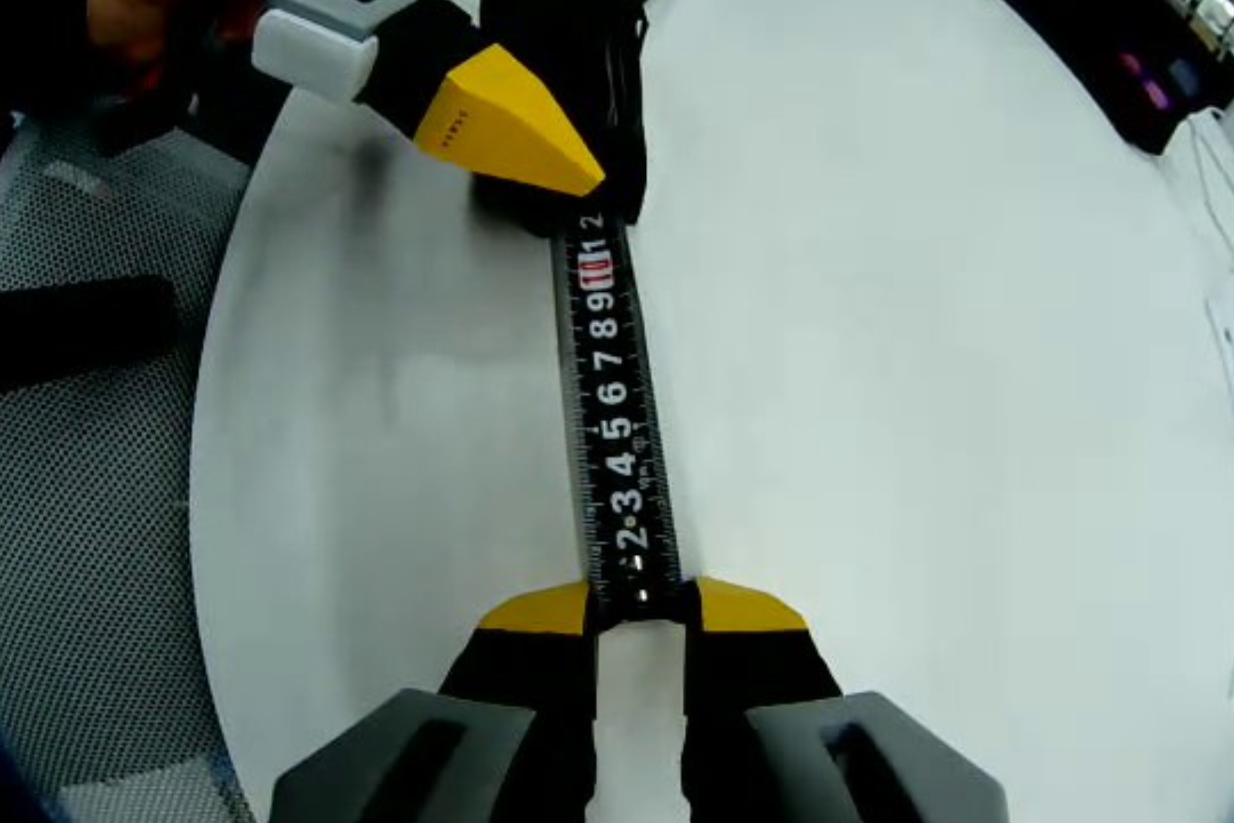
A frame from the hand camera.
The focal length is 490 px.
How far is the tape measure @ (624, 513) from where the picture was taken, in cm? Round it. 11
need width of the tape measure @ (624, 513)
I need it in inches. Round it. 1
